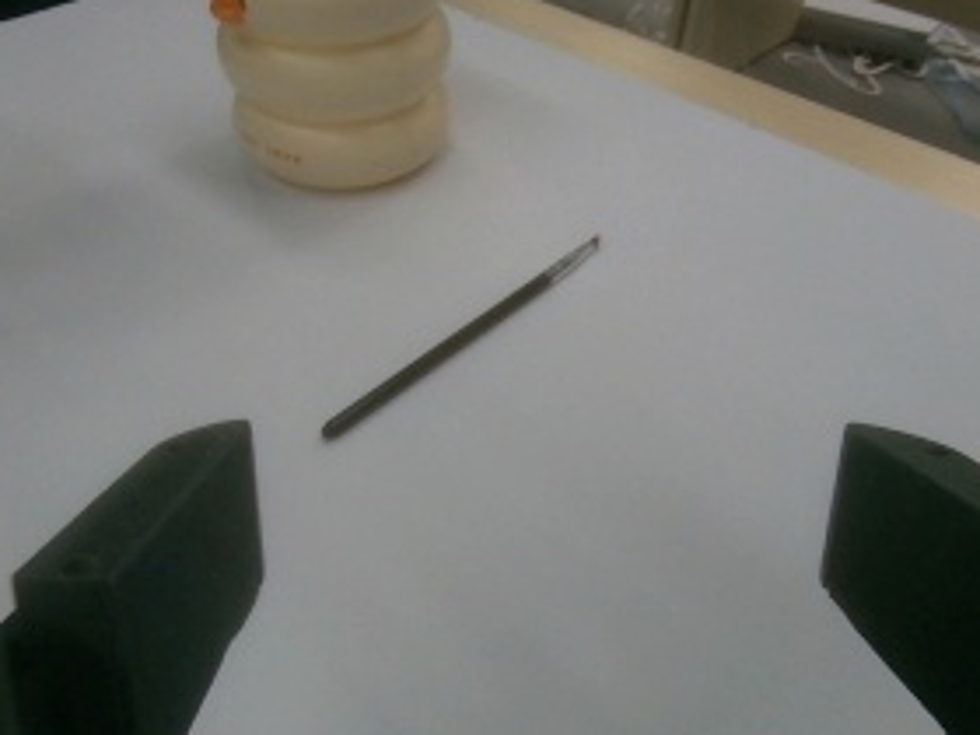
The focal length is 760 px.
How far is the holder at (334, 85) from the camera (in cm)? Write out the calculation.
True size ~ 9.3 cm
Edge pixels: (232, 91), (442, 91)
Apparent size = 442 - 232 = 210 px
Distance from the camera = focal length * true size / apparent size = 760 * 9.3 / 210 = 33.7 cm
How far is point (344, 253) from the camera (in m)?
0.32
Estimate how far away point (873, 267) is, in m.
0.33
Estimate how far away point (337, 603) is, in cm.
21.8
